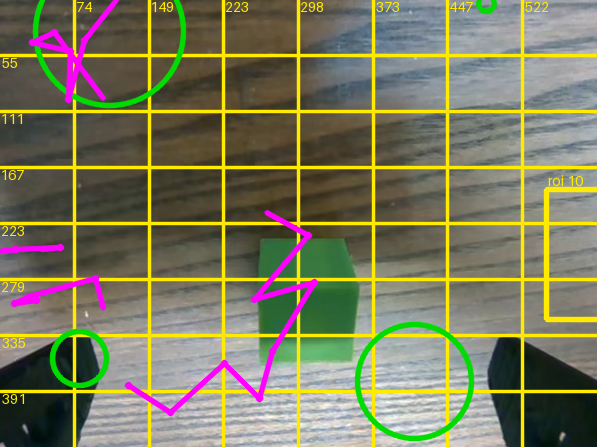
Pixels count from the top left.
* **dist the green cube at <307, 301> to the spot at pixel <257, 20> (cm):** 7.1
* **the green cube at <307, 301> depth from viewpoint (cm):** 10.4
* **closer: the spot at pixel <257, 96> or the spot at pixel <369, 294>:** spot at pixel <257, 96>
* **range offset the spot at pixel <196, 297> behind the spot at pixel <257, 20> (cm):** 3.4
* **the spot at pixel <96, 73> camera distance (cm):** 10.2
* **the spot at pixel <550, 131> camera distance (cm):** 11.5
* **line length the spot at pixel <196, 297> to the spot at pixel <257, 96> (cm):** 6.7
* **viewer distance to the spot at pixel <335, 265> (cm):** 11.3
